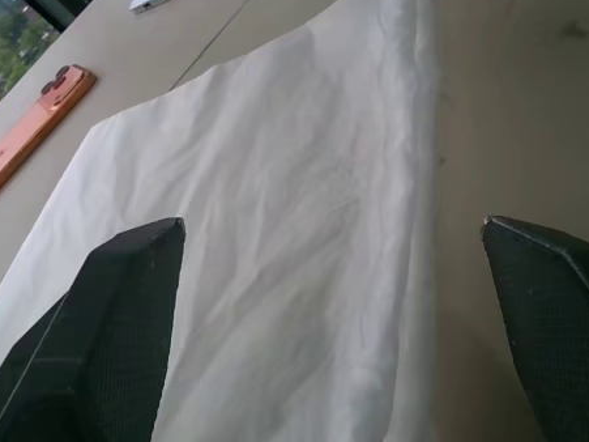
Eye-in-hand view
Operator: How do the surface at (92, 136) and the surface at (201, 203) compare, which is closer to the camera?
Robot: surface at (201, 203)
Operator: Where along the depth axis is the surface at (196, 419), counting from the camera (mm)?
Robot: 135
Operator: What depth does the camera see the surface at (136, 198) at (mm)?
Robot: 234
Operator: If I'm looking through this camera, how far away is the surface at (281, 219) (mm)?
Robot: 163
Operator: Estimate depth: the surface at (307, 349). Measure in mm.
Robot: 128
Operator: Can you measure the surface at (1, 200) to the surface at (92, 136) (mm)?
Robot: 99
